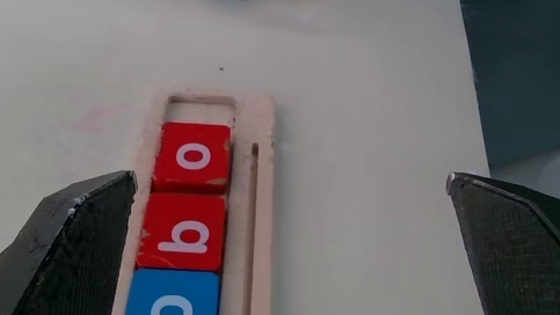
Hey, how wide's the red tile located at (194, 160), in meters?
0.030
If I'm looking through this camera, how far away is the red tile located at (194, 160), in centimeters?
19.2
